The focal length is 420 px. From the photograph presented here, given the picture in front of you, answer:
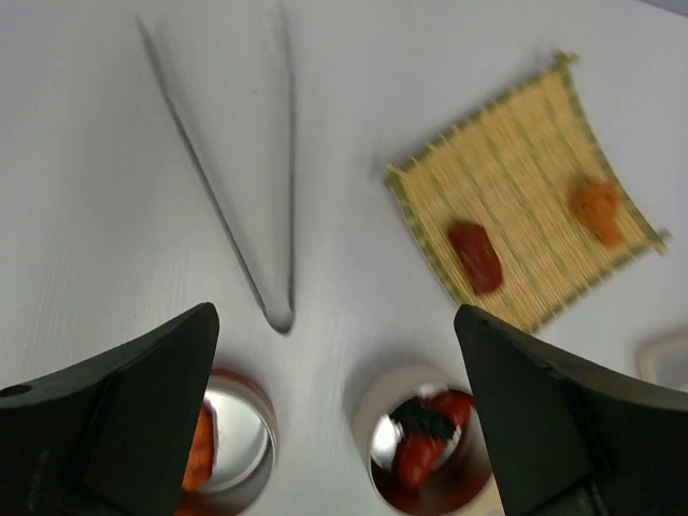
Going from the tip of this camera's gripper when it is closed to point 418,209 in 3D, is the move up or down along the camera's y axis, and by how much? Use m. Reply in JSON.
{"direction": "up", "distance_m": 0.066}

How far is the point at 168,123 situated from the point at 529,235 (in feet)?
1.118

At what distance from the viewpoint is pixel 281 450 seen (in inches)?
14.72

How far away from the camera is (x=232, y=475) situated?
363mm

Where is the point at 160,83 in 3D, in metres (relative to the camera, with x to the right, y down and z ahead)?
(-0.151, -0.146, 0.339)

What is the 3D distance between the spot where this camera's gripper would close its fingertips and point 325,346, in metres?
0.234

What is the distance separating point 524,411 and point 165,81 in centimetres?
35.8

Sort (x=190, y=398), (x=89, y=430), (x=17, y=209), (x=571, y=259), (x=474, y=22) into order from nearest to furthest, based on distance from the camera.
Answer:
(x=89, y=430) < (x=190, y=398) < (x=17, y=209) < (x=474, y=22) < (x=571, y=259)

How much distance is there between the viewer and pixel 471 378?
0.437ft

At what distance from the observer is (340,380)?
379 millimetres

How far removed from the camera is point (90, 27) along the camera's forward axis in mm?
328

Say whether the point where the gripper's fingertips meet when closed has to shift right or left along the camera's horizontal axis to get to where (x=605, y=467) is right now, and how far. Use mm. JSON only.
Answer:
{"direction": "right", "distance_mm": 43}

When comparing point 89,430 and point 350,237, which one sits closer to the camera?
point 89,430

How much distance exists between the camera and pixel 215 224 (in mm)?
352

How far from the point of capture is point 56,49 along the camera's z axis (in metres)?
0.325

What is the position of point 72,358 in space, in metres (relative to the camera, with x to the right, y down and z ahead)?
(-0.222, 0.079, 0.337)

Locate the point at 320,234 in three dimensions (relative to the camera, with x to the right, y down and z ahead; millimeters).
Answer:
(-22, -24, 369)

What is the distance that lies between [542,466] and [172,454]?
8.8cm

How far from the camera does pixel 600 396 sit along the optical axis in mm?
71

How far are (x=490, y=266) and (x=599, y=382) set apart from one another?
12.03 inches

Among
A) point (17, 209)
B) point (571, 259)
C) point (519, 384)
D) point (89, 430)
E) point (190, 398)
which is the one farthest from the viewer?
point (571, 259)

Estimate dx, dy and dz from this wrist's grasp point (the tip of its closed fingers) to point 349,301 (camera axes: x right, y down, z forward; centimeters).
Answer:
(0.6, 1.6, 22.8)

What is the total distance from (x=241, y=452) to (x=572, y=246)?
366mm

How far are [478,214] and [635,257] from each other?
0.170 metres

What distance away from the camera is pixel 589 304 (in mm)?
423

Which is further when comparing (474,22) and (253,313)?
(474,22)

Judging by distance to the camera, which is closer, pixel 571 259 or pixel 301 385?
pixel 301 385
